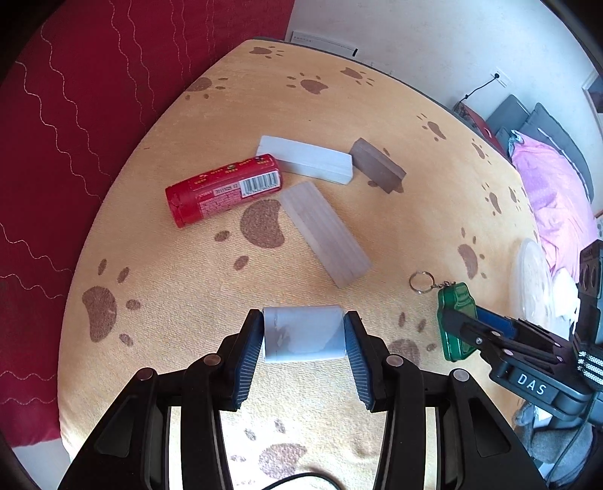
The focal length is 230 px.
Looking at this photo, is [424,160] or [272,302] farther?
[424,160]

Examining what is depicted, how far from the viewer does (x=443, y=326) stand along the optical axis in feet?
0.527

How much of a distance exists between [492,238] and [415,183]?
0.161m

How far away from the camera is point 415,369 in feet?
0.228

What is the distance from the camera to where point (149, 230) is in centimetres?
15.9

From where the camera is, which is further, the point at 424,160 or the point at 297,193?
the point at 424,160

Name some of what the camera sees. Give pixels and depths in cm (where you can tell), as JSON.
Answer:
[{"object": "red curtain", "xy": [57, 151]}, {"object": "red can", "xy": [225, 190], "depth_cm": 15.8}, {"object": "pale grey block", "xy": [303, 334], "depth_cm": 11.3}, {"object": "yellow paw-print cloth", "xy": [189, 294], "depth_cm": 15.3}, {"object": "keychain", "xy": [464, 301], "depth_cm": 15.9}, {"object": "white block", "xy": [305, 158], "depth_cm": 19.7}]

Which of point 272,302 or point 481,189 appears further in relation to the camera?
point 481,189

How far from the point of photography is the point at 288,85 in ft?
0.834

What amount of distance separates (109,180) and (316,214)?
0.204 metres

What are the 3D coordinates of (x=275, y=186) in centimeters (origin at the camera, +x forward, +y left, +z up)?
(17.7, 2.1, 5.5)

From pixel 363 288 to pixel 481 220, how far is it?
23.9cm

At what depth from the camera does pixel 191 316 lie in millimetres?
149

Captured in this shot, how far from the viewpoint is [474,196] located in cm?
27.7

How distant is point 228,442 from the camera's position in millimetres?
124

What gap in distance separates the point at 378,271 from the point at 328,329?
99 mm

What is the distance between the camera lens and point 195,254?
163 millimetres

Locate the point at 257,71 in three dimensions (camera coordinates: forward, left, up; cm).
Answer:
(25.6, 6.5, 27.1)
